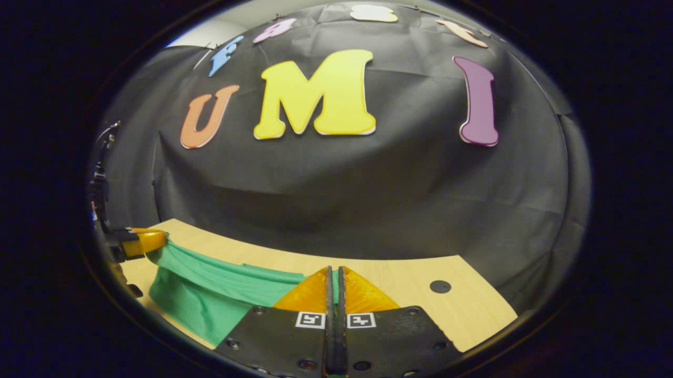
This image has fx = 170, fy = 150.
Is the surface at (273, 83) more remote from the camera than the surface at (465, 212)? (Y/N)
N
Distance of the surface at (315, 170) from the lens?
54.5 cm
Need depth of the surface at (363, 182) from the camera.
55.0 cm
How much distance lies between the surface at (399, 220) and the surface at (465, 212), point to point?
29.9 cm
